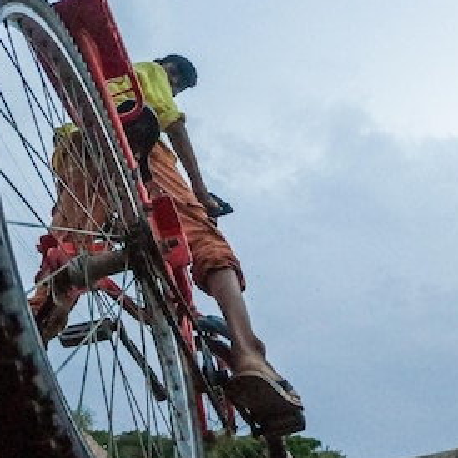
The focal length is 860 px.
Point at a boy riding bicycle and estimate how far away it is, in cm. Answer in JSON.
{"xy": [200, 242], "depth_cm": 207.9}
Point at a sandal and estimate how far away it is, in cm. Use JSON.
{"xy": [267, 402], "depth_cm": 184.4}
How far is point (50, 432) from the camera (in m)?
1.102
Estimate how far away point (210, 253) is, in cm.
205.0
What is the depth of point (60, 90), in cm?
183.9
